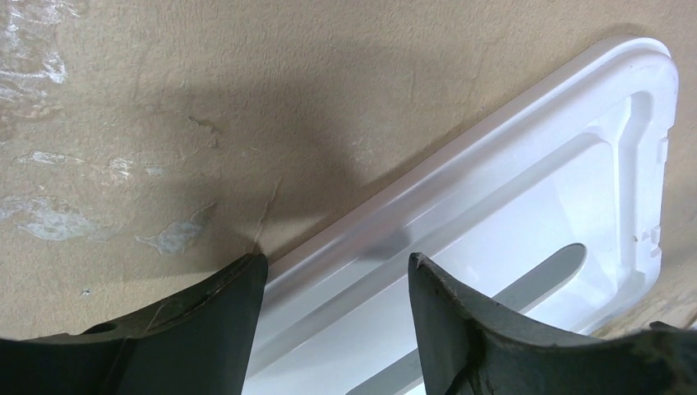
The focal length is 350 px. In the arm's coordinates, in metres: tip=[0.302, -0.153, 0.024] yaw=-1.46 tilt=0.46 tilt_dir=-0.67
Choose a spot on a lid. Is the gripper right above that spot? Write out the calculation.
Lid: pixel (543, 184)
Where the gripper would land: (332, 253)
Error right in the picture ≈ 0.108 m
Error up in the picture ≈ 0.016 m
Picture right, in the arm's axes = (cos(yaw), sin(yaw)) = (cos(-1.46), sin(-1.46)) = (0.111, -0.994)
Picture up, in the arm's axes = (-sin(yaw), cos(yaw)) = (0.994, 0.111)
Move = error right · picture right + error up · picture up = 0.108 · (0.111, -0.994) + 0.016 · (0.994, 0.111) = (0.028, -0.106) m
New position = tip + move = (0.302, -0.153) + (0.028, -0.106) = (0.330, -0.259) m
Distance to move = √(0.028² + (-0.106)²) = 0.110 m
Lined up (within 0.02 m)? 0.110 ≥ 0.02, so no
